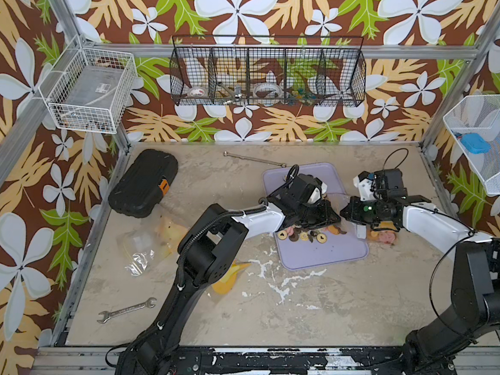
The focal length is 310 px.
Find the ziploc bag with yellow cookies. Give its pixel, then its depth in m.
(137, 249), 0.953 m
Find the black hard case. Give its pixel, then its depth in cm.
(147, 179), 103.8 cm
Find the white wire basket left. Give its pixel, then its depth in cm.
(88, 90), 87.0 cm
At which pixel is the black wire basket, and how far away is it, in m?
(312, 71), 0.988 m
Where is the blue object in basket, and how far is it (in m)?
(473, 142), 0.865 m
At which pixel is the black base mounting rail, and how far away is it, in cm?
(387, 365), 75.5 cm
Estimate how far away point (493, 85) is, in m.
0.910
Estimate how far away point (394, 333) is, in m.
0.813
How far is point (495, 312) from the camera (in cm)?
46.1
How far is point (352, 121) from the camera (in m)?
1.197
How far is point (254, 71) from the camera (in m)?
0.989
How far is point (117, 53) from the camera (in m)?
0.926
